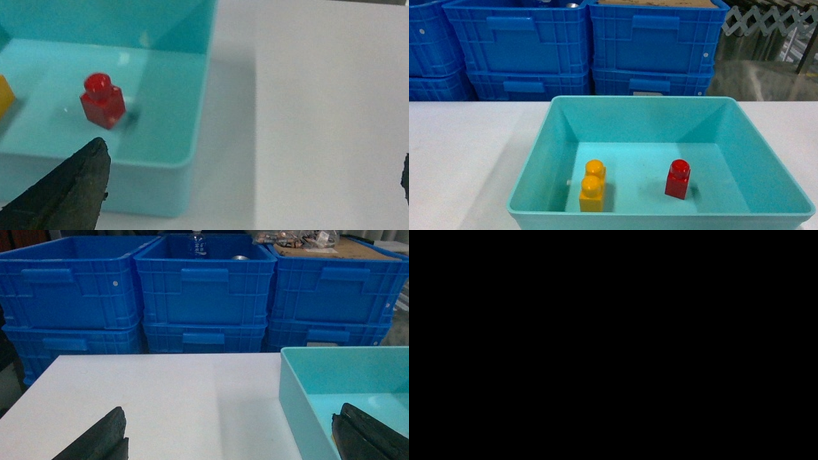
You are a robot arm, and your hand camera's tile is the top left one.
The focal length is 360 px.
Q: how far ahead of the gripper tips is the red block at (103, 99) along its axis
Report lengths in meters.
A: around 0.216 meters
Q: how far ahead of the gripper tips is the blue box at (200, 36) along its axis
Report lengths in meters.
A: around 0.336 meters
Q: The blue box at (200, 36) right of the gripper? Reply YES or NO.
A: NO
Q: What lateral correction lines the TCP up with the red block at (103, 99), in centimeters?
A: left by 13.0 centimeters
